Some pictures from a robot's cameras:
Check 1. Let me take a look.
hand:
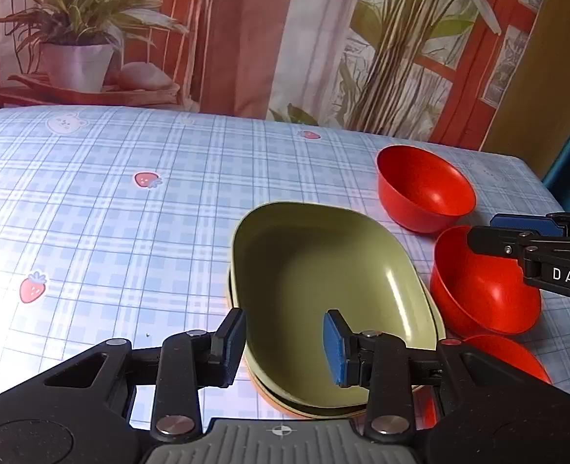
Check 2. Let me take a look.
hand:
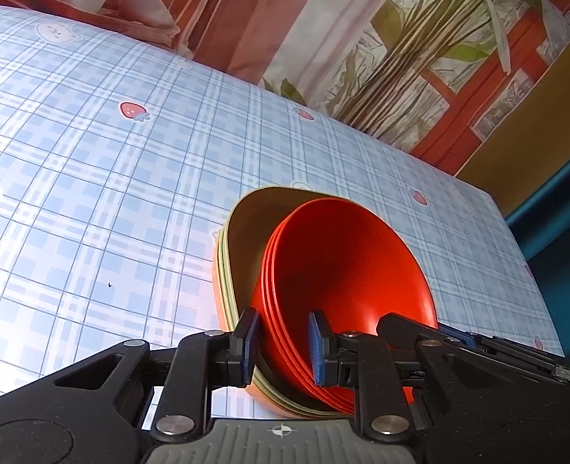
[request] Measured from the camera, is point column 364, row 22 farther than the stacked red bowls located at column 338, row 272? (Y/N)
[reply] Y
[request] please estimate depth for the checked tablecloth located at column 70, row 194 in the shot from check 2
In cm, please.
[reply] 21.9
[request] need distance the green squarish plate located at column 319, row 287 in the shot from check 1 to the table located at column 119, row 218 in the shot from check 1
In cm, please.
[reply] 19.2
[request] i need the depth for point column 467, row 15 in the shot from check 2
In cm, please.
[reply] 43.0
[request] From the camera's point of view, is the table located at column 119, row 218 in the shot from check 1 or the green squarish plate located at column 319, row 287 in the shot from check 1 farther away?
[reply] table
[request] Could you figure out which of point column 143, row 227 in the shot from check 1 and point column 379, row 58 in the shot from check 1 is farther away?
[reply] point column 379, row 58 in the shot from check 1
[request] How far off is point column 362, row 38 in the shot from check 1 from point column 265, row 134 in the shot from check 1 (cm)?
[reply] 22.7
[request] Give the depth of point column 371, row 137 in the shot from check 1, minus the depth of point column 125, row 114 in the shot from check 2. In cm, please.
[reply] 23.4
